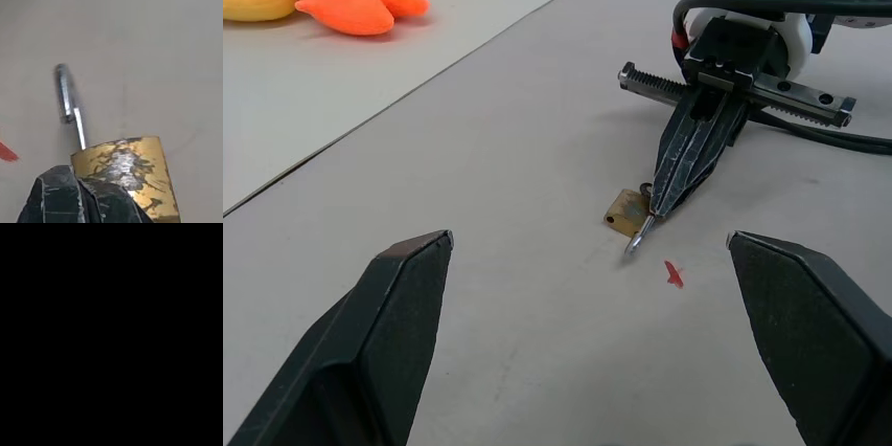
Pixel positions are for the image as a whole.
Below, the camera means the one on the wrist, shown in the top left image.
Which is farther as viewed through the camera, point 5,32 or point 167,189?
point 5,32

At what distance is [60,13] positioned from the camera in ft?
0.565

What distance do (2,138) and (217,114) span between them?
2.64 inches

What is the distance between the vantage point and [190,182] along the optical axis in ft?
0.429

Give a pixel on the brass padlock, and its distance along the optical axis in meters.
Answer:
(131, 174), 0.113 meters

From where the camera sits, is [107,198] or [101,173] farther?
[101,173]

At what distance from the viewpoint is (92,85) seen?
151 mm

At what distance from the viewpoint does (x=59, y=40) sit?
0.535 ft

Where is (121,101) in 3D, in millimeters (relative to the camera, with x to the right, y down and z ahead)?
(3, -3, 147)

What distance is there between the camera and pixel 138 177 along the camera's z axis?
11.3 centimetres

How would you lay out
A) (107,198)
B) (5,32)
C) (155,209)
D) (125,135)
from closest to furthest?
(107,198)
(155,209)
(125,135)
(5,32)

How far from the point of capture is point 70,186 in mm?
84

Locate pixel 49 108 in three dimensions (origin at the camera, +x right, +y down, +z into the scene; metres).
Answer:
(-0.020, -0.001, 0.144)

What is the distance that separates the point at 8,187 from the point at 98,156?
30 mm

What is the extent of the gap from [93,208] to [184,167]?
62mm

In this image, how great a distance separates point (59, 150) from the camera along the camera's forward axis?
0.441ft

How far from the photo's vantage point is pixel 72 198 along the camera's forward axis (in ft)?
0.255
